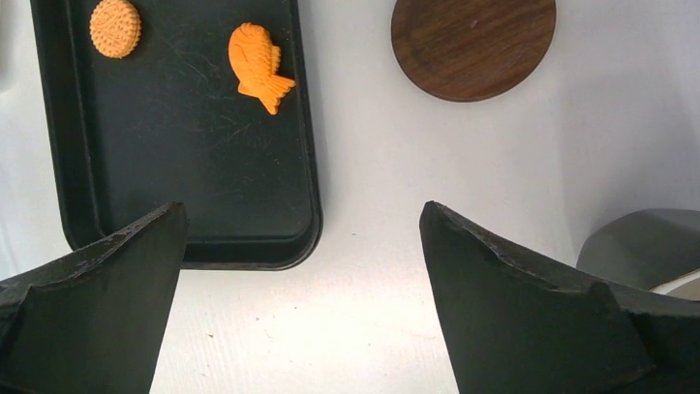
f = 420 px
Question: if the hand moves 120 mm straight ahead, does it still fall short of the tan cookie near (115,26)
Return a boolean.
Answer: true

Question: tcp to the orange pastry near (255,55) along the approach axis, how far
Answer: around 151 mm

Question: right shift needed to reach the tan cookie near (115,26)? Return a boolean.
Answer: false

